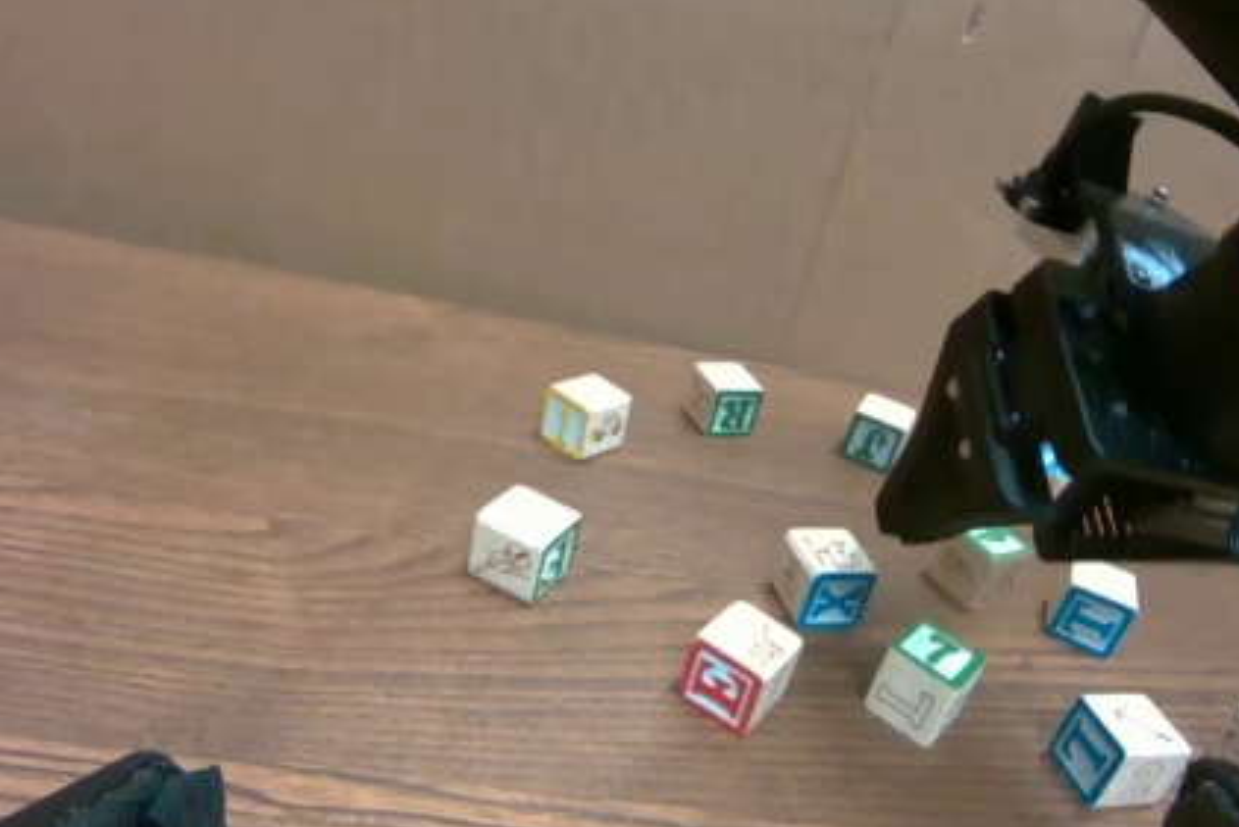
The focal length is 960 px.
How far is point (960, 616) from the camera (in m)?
0.436
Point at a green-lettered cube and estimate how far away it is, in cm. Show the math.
Location: (928, 672)
Endpoints: (897, 727), (952, 636)
Size in pixels = √((952 - 897)² + (727 - 636)²) = 106 px
Physical size ≈ 4.0 cm
Depth = focal length × physical size / size in pixels = 960 × 4.0 / 106 = 36.2 cm
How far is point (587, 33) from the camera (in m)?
0.534
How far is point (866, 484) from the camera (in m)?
0.524
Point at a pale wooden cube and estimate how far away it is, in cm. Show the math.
Location: (522, 557)
Endpoints: (501, 590), (545, 497)
Size in pixels = √((545 - 501)² + (590 - 497)²) = 103 px
Physical size ≈ 4.0 cm
Depth = focal length × physical size / size in pixels = 960 × 4.0 / 103 = 37.3 cm
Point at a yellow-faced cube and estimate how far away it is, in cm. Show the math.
Location: (587, 401)
Endpoints: (578, 458), (594, 375)
Size in pixels = √((594 - 578)² + (458 - 375)²) = 85 px
Physical size ≈ 4.2 cm
Depth = focal length × physical size / size in pixels = 960 × 4.2 / 85 = 47.4 cm
